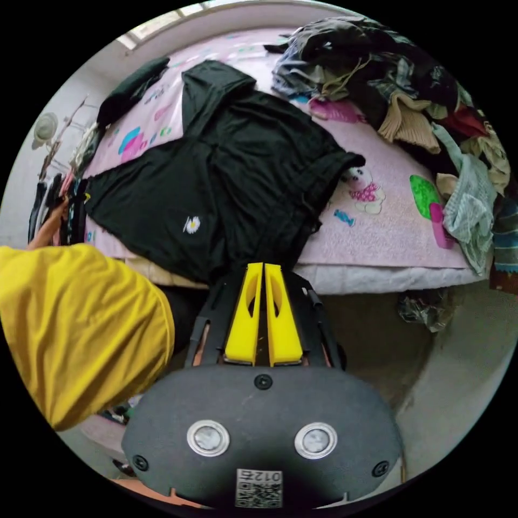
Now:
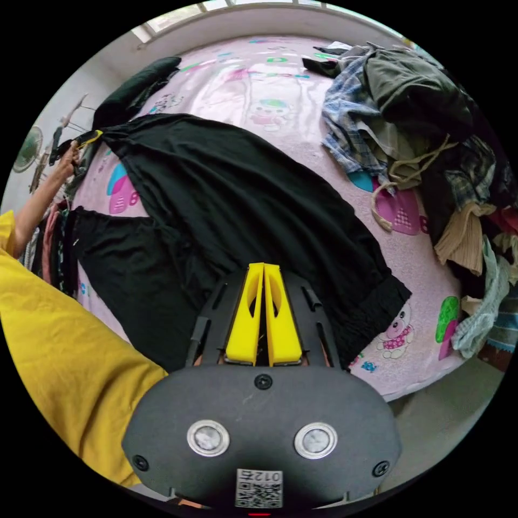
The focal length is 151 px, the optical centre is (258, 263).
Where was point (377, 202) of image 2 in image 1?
[313, 107]
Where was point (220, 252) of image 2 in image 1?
[203, 143]
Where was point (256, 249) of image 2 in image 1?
[226, 136]
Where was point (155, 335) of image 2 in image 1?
[147, 221]
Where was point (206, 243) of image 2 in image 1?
[194, 141]
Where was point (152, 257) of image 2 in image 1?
[155, 164]
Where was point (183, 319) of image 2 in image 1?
[172, 194]
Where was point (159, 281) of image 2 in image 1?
[158, 176]
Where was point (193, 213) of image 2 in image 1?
[186, 132]
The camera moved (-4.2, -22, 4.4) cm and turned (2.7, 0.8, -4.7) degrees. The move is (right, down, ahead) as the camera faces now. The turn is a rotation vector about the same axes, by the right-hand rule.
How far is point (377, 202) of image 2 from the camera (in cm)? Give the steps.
In image 1: (313, 107)
Lens distortion: too large to triangulate
Estimated depth ≈ 17.9 cm
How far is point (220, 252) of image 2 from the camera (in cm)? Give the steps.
In image 1: (203, 143)
Lens distortion: too large to triangulate
Estimated depth ≈ 19.9 cm
